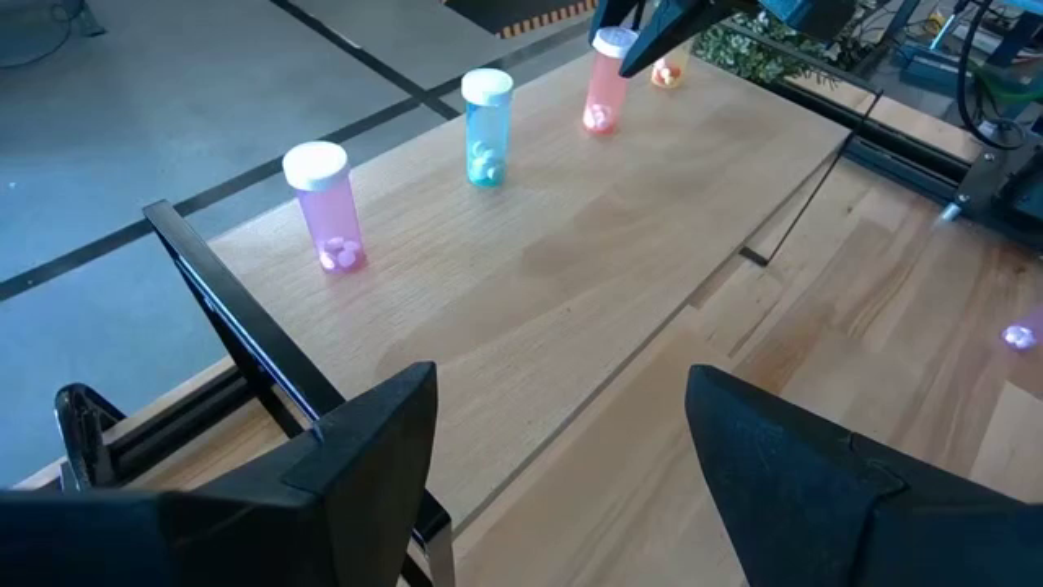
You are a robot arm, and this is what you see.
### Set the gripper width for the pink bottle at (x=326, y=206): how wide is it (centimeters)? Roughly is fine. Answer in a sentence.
To grasp the pink bottle at (x=326, y=206), the gripper must open about 2 cm.

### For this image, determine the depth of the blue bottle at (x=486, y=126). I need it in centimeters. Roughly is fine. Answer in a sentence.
Seen from the camera, the blue bottle at (x=486, y=126) lies at a depth of 29 cm.

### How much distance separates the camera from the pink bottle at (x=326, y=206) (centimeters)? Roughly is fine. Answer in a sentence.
From where the picture was taken, the pink bottle at (x=326, y=206) is about 23 cm away.

